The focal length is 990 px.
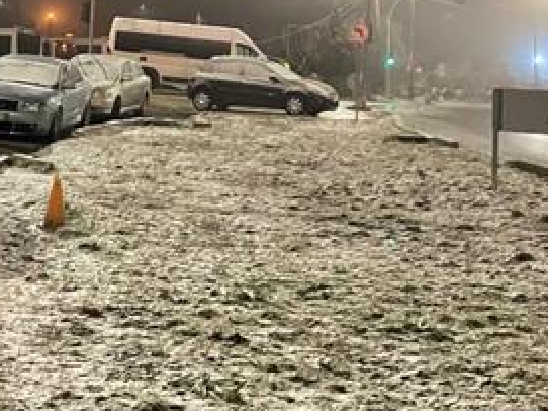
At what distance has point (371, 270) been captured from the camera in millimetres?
7558

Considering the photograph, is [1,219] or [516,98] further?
[516,98]

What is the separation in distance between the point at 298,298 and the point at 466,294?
1176mm

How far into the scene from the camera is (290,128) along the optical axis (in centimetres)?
2195

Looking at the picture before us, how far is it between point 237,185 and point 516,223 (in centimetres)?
355

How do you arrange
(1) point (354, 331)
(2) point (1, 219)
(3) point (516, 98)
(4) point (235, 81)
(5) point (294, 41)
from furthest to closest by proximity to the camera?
(5) point (294, 41) → (4) point (235, 81) → (3) point (516, 98) → (2) point (1, 219) → (1) point (354, 331)

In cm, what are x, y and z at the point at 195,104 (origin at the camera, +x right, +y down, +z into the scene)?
(-227, -291, 2833)

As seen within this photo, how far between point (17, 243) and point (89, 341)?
2.67m

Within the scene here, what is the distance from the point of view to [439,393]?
4.81 m

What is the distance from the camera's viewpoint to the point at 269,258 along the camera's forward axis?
25.7 ft

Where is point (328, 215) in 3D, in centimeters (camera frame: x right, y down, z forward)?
(54, 10, 1013)

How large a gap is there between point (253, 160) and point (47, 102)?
346 cm

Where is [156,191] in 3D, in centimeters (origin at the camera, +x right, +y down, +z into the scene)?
(-132, -16, 1110)

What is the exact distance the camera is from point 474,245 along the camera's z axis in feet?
28.6

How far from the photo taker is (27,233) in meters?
8.15

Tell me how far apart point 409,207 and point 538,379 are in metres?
5.76

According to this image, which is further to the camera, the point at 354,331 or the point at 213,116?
the point at 213,116

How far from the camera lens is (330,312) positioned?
6.21m

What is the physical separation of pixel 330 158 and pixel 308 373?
35.1ft

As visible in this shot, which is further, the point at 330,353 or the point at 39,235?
the point at 39,235

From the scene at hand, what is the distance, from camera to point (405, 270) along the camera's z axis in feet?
24.9

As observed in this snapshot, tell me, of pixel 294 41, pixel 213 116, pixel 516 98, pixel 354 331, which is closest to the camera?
pixel 354 331

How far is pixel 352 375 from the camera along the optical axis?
501 cm
